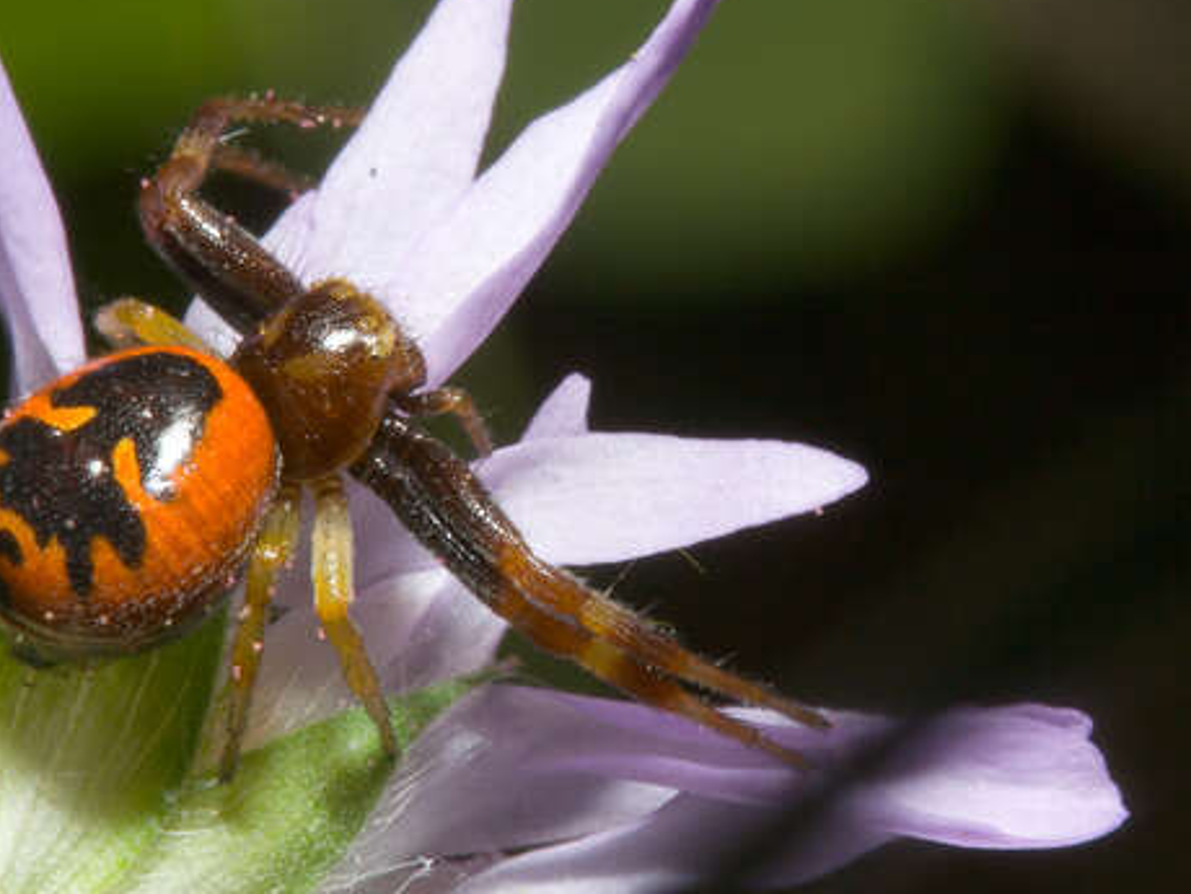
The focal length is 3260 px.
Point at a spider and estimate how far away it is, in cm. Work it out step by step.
Location: (242, 467)
Endpoints: (55, 382), (824, 724)
Size in the image = sqrt((824 - 55)**2 + (724 - 382)**2) = 842 px
Physical size ~ 1.0 cm
Distance = focal length * physical size / size in the image = 3260 * 1.0 / 842 = 3.9 cm
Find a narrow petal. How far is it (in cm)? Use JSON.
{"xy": [656, 491], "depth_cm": 4.0}
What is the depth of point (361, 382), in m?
0.043
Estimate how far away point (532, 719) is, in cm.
3.9
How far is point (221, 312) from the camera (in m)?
0.045
